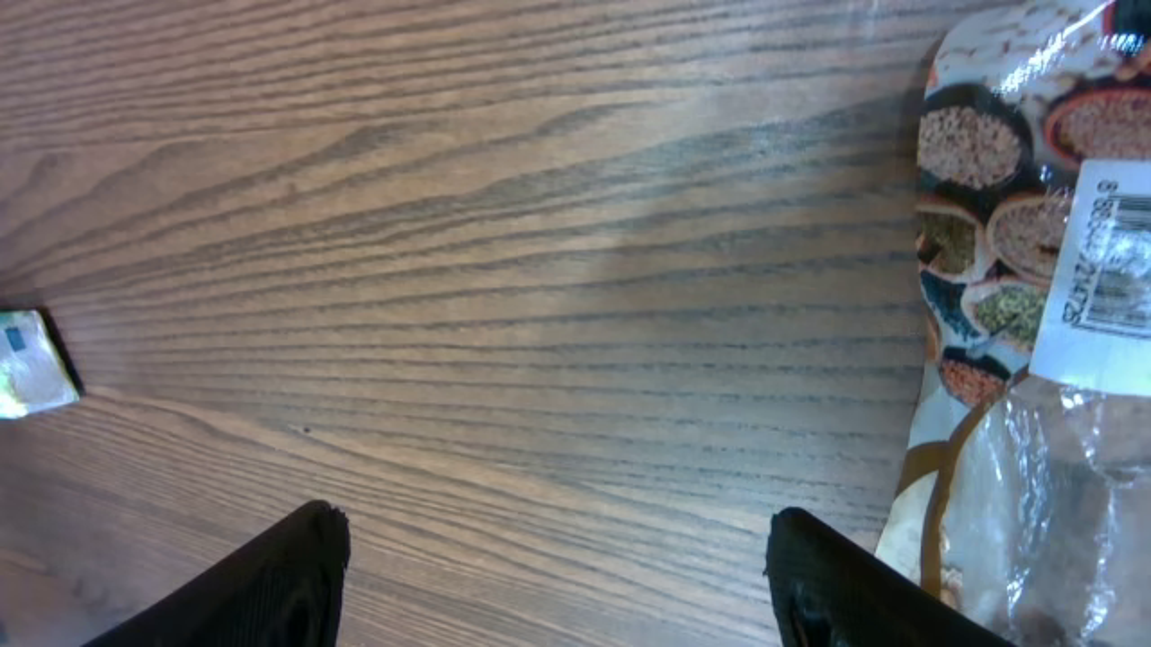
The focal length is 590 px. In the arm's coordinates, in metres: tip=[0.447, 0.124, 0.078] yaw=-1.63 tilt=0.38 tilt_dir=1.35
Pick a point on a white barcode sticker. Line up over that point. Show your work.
White barcode sticker: at (1092, 347)
Where the gripper would land: (679, 346)
Error right in the image ≈ 0.079 m
Error up in the image ≈ 0.027 m
Image right, in the arm's axes = (cos(yaw), sin(yaw)) = (cos(-1.63), sin(-1.63)) = (-0.059, -0.998)
Image up, in the arm's axes = (-sin(yaw), cos(yaw)) = (0.998, -0.059)
Move = error right × image right + error up × image up = 0.079 × (-0.059, -0.998) + 0.027 × (0.998, -0.059) = (0.022, -0.080) m
New position = tip + move = (0.447, 0.124) + (0.022, -0.080) = (0.469, 0.044) m
Length of the move = √(0.022² + (-0.080)²) = 0.083 m
Lined up before the move (within 0.02 m)? 0.083 ≥ 0.02, so no
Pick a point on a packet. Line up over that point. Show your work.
Packet: at (38, 387)
Where the gripper would land: (679, 346)
Error right in the image ≈ -0.326 m
Error up in the image ≈ -0.074 m
Image right, in the arm's axes = (cos(yaw), sin(yaw)) = (cos(-1.63), sin(-1.63)) = (-0.059, -0.998)
Image up, in the arm's axes = (-sin(yaw), cos(yaw)) = (0.998, -0.059)
Move = error right × image right + error up × image up = -0.326 × (-0.059, -0.998) + (-0.074) × (0.998, -0.059) = (-0.055, 0.330) m
New position = tip + move = (0.447, 0.124) + (-0.055, 0.330) = (0.392, 0.454) m
Length of the move = √((-0.055)² + 0.330²) = 0.335 m
Lined up before the move (within 0.02 m)? 0.335 ≥ 0.02, so no
